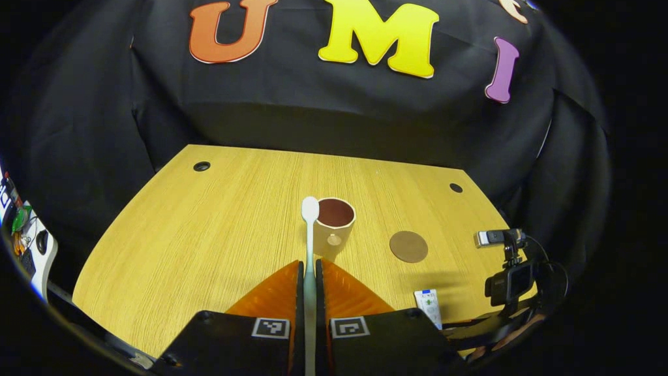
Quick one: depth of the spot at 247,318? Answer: 0.066 meters
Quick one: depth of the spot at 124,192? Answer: 0.449 meters
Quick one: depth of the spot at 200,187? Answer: 0.421 meters
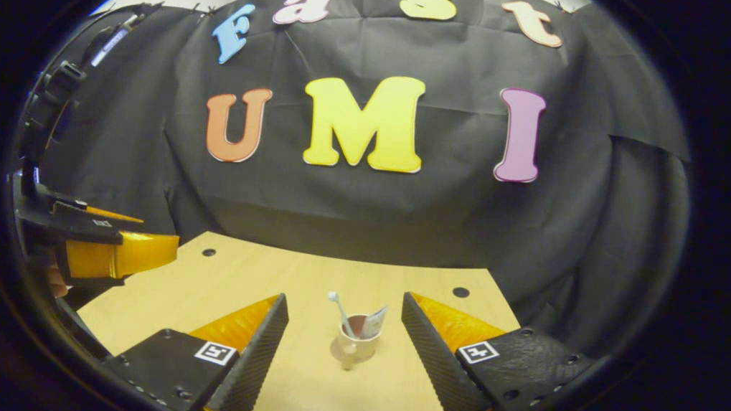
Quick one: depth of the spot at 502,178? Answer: 0.597 meters
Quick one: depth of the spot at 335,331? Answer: 0.463 meters
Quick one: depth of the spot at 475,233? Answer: 0.690 meters
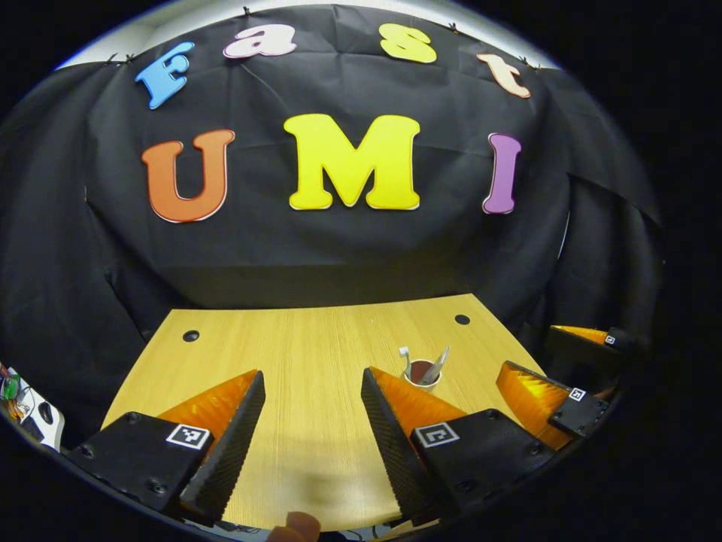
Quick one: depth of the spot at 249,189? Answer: 0.343 meters
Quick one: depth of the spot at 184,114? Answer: 0.258 meters
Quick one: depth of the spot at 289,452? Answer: 0.214 meters
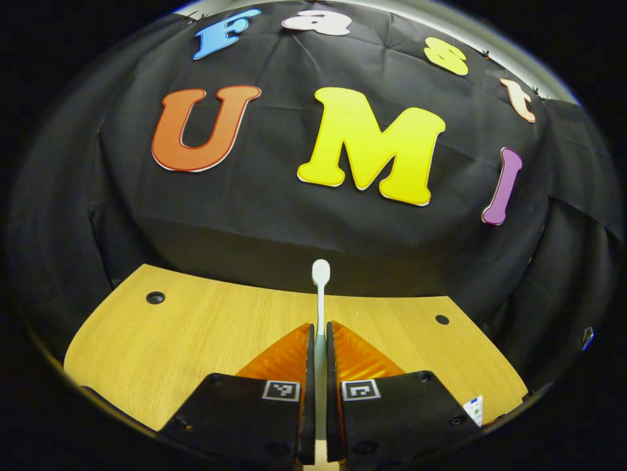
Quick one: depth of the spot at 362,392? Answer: 0.058 meters
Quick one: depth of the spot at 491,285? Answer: 0.606 meters
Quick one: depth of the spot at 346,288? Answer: 0.552 meters
